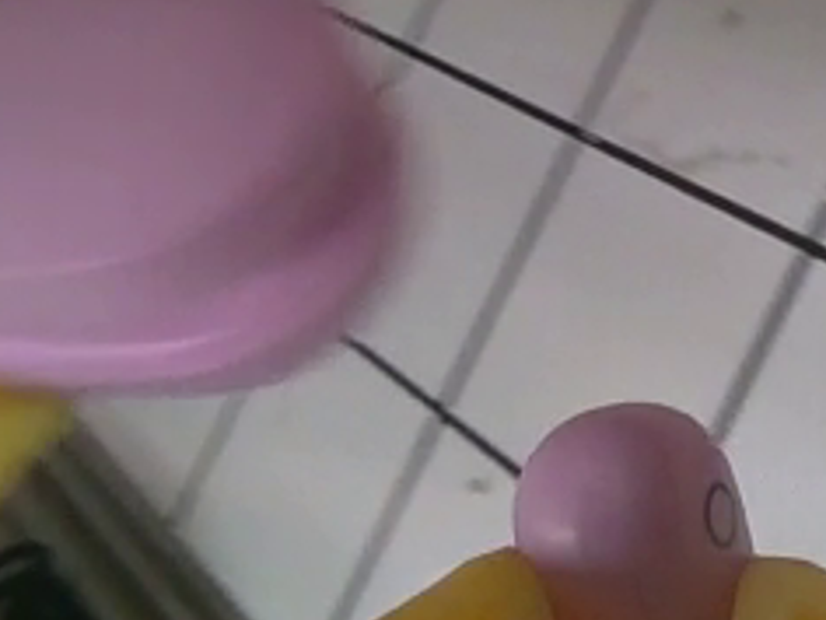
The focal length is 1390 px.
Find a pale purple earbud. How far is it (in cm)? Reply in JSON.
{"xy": [631, 530], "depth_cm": 8.5}
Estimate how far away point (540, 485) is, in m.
0.089
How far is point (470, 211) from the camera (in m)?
0.467
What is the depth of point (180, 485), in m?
0.518
